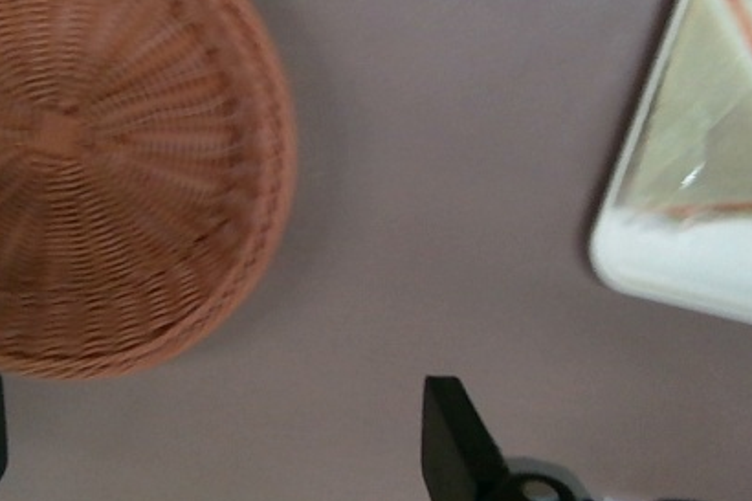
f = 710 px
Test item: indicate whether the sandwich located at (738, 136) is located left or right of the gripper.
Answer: From the hand's current position, the sandwich located at (738, 136) is to the right.
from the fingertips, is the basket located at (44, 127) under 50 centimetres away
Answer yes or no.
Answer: yes
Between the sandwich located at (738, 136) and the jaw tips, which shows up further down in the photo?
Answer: In the photo, the jaw tips appear further down.
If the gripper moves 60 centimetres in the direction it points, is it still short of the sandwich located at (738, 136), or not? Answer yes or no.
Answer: no
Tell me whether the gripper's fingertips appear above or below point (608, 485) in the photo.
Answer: The gripper's fingertips appear above point (608, 485) in the photo.
